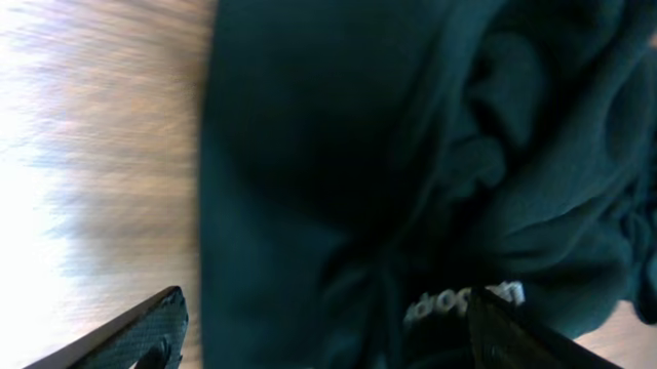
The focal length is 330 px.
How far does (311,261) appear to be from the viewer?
0.132 meters

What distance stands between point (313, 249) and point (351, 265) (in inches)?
0.75

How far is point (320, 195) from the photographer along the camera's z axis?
0.123m

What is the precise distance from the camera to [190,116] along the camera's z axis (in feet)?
0.320

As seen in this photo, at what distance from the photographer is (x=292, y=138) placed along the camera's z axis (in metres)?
0.112

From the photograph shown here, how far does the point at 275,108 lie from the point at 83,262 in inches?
2.92

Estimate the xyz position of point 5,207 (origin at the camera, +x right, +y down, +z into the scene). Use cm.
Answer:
(-8.3, 0.6, 8.5)

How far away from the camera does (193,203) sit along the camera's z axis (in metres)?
0.107

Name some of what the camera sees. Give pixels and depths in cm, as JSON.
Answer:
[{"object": "dark cloth", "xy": [412, 154], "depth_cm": 13.1}]

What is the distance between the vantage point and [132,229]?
10.1cm

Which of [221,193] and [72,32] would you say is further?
[221,193]

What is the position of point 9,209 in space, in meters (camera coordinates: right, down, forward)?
(-0.083, 0.006, 0.085)

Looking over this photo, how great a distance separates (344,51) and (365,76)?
11mm

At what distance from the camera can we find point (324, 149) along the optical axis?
0.118 meters

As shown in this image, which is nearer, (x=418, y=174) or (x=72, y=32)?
(x=72, y=32)

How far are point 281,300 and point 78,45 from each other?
10.5cm

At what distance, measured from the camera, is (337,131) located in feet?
0.384
